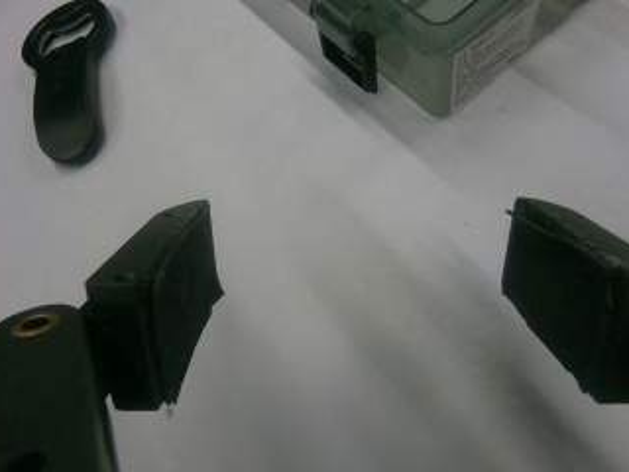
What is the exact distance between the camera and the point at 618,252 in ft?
0.227

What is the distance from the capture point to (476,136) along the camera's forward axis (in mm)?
140

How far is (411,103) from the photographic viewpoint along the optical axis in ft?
0.494

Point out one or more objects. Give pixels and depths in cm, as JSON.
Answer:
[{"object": "box", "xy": [435, 38], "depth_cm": 11.2}, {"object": "opener", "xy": [65, 79], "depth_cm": 18.4}]

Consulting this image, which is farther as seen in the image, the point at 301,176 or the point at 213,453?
the point at 301,176

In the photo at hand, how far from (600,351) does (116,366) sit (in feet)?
0.263

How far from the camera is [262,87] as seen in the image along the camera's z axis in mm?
170

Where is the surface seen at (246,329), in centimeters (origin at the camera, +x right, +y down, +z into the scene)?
(-2.1, 2.9, 13.4)

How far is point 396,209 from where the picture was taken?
137mm

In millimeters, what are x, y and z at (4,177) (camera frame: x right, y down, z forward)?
(-134, -25, 189)

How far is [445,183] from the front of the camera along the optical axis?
136 millimetres

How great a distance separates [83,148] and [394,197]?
0.125 meters

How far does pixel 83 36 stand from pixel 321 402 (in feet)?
0.666

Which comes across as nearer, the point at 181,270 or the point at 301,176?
the point at 181,270

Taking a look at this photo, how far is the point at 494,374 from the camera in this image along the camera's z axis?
0.368 feet

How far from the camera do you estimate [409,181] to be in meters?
0.139

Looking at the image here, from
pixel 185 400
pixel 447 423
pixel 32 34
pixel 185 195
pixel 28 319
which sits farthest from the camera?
pixel 32 34

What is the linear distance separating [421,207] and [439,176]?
0.013 m
